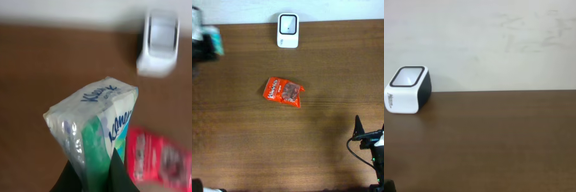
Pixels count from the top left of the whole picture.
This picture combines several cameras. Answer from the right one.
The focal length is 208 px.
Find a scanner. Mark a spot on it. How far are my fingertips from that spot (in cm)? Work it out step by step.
Where the fingertips would meet: pixel (495, 190), depth ~ 9.5 cm
Scanner: pixel (408, 89), depth ~ 50.5 cm
Ahead = object depth - fingertip depth = 50.5 - 9.5 = 41.0 cm
Right of the fingertips ~ -21.3 cm
Down from the fingertips ~ -9.5 cm
Distance = sqrt(ahead**2 + right**2 + down**2) = sqrt(41.0**2 + (-21.3)**2 + (-9.5)**2) = 47.2 cm
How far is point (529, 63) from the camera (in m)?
0.60
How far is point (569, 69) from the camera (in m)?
0.60
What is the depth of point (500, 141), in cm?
41.3
